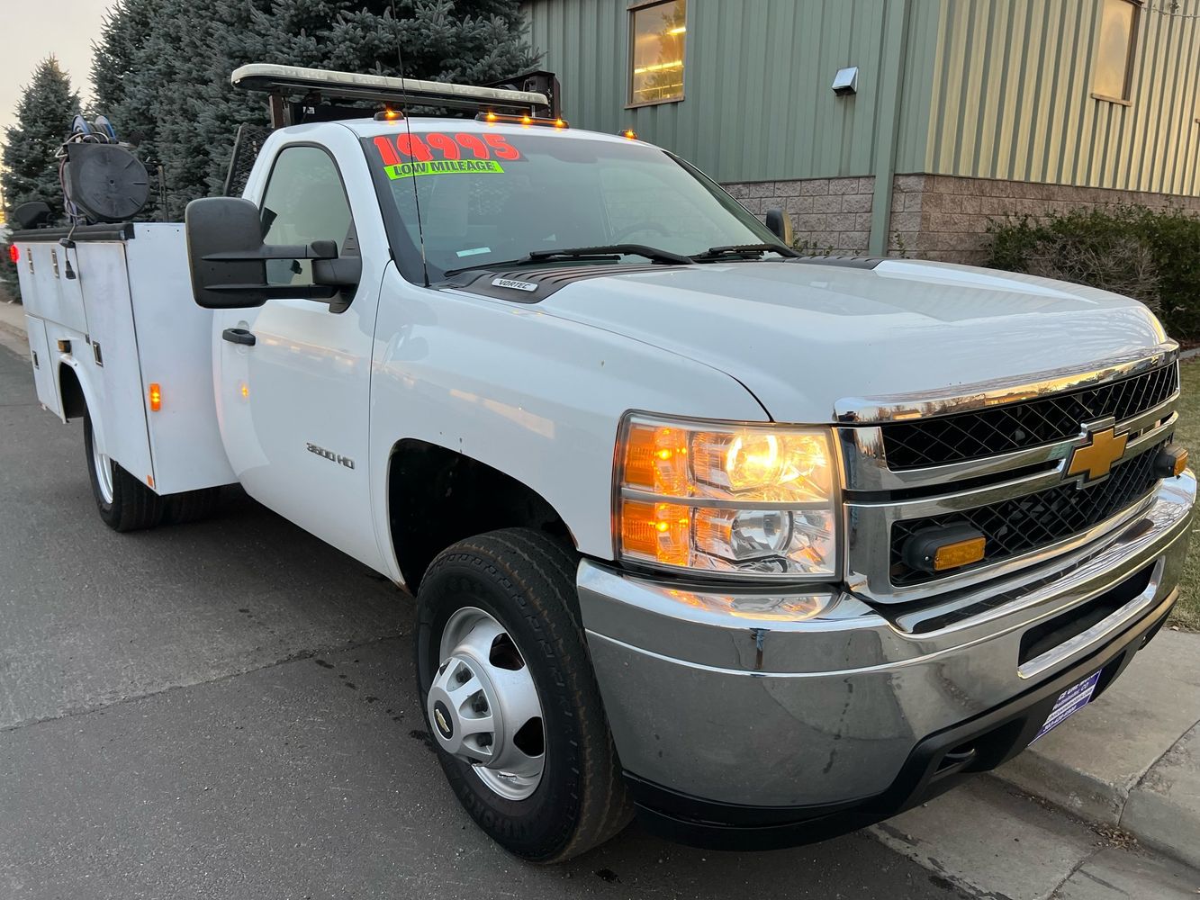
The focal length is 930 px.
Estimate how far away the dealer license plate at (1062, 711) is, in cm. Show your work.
Edges: (1099, 670), (1033, 743)
Real size ~ 25.6 cm
Size in the image = sqrt((1099 - 1033)**2 + (743 - 670)**2) = 98 px
Depth = focal length * real size / size in the image = 930 * 25.6 / 98 = 242.9 cm
